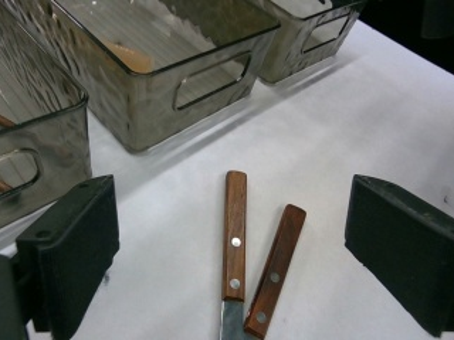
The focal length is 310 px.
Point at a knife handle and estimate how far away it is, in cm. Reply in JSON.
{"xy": [261, 309], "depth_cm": 18.2}
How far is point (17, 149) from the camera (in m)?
0.149
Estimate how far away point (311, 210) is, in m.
0.245
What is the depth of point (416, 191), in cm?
28.4
